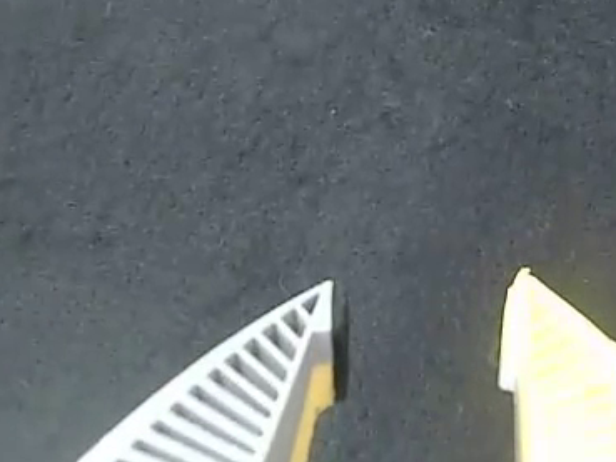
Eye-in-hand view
Query: Estimate how far from the lens the point at [244, 241] is.
Options: 89.3 cm | 9.0 cm | 19.3 cm | 41.5 cm
Result: 19.3 cm
Query: What's the distance between the point at [65, 59] and the point at [446, 199]?
Options: 5.8 cm | 23.2 cm | 2.9 cm | 11.6 cm
Result: 11.6 cm
Query: Distance of the point at [608, 27] from the lens?
Options: 18.7 cm | 33.3 cm
Result: 18.7 cm
Query: What's the distance to the point at [323, 377] from the camera position?
Options: 11.7 cm | 1.8 cm | 6.2 cm | 3.3 cm
Result: 11.7 cm
Query: depth from camera for the point at [596, 281]
Options: 17.1 cm | 32.9 cm
Result: 17.1 cm
Query: How far is the point at [596, 347] from me, looking through this camera?
Options: 3.1 cm | 1.7 cm | 5.7 cm | 10.6 cm
Result: 10.6 cm
Query: At what distance from the camera does the point at [446, 199] appear?
Options: 18.4 cm | 12.3 cm | 27.7 cm
Result: 18.4 cm
Query: Need depth of the point at [65, 59] from the camera.
Options: 22.0 cm | 46.3 cm | 97.1 cm | 204.0 cm
Result: 22.0 cm
